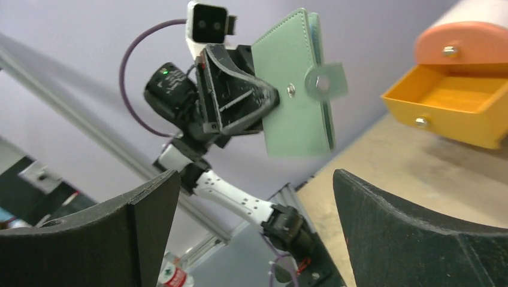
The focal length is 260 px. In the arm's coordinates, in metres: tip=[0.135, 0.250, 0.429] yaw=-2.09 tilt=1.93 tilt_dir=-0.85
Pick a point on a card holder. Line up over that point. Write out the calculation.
Card holder: pixel (296, 101)
Going straight down, the gripper lands: below the picture
Offset right in the picture ≈ 0.041 m
Offset up in the picture ≈ 0.058 m
Picture right, in the arm's axes = (cos(yaw), sin(yaw)) = (cos(-2.09), sin(-2.09)) = (-0.496, -0.868)
Picture up, in the arm's axes = (-sin(yaw), cos(yaw)) = (0.868, -0.496)
Move = offset right × picture right + offset up × picture up = 0.041 × (-0.496, -0.868) + 0.058 × (0.868, -0.496) = (0.030, -0.064) m
Goal = tip + move = (0.135, 0.250) + (0.030, -0.064) = (0.165, 0.186) m
Length of the move = √(0.030² + (-0.064)²) = 0.071 m
Lined up already (within 0.02 m)? 0.071 ≥ 0.02, so no
